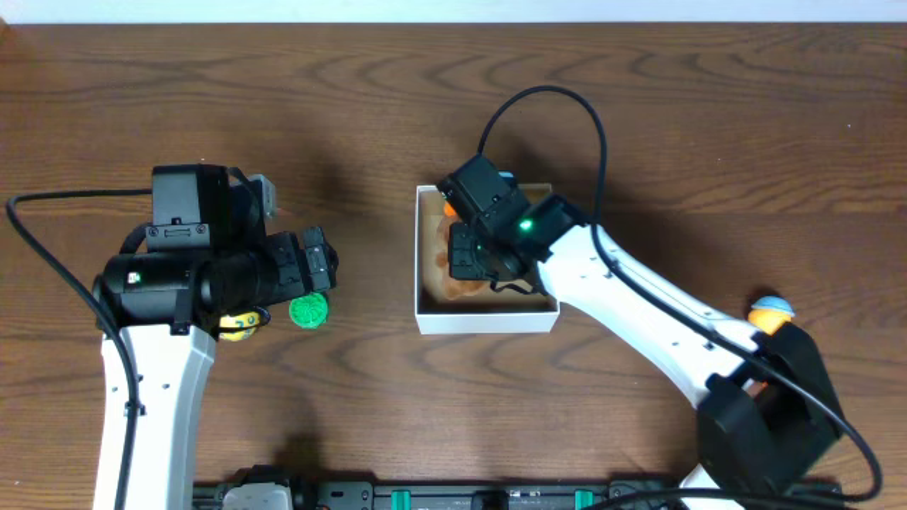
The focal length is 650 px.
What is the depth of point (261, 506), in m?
0.633
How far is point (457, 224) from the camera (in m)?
0.742
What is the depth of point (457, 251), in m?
0.739
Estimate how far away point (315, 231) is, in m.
0.647
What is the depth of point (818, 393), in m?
0.448
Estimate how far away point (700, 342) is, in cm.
46.3
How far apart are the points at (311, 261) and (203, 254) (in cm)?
17.2
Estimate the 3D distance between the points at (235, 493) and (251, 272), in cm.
24.7
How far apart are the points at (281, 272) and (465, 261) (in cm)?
21.3
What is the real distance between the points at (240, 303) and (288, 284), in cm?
5.6
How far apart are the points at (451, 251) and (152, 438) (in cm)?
39.3
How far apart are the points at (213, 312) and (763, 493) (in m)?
0.415
